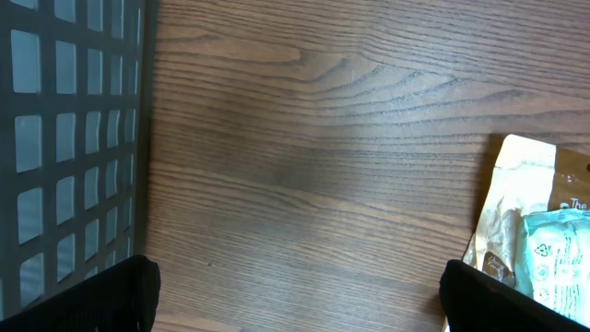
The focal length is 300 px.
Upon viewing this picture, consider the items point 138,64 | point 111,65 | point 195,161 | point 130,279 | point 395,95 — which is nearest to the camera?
point 130,279

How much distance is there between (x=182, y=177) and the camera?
0.954 feet

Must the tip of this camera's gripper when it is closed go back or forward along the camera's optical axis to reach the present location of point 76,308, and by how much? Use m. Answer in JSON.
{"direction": "back", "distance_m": 0.031}

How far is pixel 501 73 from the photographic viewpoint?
0.25 m

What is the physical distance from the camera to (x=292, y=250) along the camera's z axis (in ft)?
0.97

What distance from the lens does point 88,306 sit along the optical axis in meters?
0.07

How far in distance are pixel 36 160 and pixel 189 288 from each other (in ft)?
0.71

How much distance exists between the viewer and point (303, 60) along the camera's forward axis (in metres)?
0.26

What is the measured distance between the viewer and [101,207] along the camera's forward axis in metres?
0.21

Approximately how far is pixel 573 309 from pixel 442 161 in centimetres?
14.4

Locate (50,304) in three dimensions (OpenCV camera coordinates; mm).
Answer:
(-52, 29, 62)

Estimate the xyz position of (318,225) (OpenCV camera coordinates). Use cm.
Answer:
(2.1, 5.6, 28.8)

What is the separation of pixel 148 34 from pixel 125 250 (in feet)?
0.61

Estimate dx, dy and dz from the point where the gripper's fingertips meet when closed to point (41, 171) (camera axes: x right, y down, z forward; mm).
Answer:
(-127, -31, 53)

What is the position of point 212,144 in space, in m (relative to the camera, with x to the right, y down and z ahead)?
(-0.079, -0.021, 0.282)

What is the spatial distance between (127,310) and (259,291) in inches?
9.53

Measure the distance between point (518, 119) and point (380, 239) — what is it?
0.16 meters

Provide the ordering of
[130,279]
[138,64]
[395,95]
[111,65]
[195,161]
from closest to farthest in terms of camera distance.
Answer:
1. [130,279]
2. [111,65]
3. [138,64]
4. [395,95]
5. [195,161]

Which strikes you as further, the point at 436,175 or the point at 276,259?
the point at 276,259

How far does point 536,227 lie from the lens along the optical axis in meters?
0.23

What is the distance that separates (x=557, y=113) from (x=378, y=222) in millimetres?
175

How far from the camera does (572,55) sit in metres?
0.24

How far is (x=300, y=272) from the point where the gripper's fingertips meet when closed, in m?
0.22

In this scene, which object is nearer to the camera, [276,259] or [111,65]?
[111,65]

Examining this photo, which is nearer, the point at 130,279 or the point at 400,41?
the point at 130,279

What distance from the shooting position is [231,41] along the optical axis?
0.26m

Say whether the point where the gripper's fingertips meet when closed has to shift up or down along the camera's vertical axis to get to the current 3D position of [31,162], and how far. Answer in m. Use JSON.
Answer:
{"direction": "up", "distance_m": 0.036}
